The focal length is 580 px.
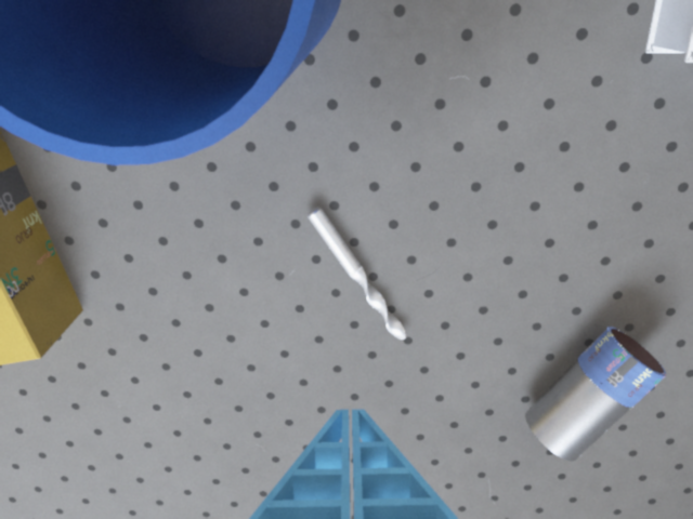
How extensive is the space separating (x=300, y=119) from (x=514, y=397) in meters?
0.147

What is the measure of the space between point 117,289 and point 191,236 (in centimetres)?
4.0

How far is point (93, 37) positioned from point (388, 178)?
0.106 m

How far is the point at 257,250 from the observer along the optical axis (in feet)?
0.725

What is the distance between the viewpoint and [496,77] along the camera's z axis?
0.627 feet

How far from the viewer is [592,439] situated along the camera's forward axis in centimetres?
22.3

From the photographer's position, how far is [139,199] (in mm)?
214

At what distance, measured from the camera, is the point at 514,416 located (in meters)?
0.251

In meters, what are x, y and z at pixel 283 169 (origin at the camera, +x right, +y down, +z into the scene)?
(-0.023, -0.032, 0.207)

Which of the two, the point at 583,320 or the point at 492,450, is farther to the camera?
the point at 492,450

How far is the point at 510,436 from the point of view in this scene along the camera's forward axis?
256mm

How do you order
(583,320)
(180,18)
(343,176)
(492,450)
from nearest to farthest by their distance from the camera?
1. (180,18)
2. (343,176)
3. (583,320)
4. (492,450)

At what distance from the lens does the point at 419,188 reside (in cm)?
20.8

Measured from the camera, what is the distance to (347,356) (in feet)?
0.789

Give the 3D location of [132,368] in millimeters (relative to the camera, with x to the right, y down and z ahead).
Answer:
(-92, 47, 247)

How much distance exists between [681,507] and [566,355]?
0.108 m

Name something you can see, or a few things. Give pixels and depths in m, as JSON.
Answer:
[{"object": "battery", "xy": [593, 394], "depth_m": 0.216}]

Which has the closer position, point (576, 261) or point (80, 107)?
point (80, 107)
